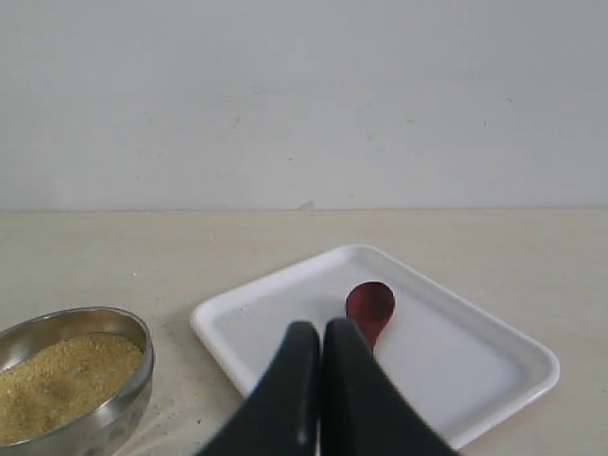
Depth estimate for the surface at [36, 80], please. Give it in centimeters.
Roughly 74.3 centimeters.
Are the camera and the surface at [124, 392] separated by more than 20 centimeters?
Yes
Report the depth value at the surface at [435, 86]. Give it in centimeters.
It's 62.4 centimeters away.
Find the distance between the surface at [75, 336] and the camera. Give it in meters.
Looks like 0.467 meters.
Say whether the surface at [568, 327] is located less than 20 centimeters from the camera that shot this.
No
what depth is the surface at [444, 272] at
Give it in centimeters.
About 56.7 centimeters from the camera.
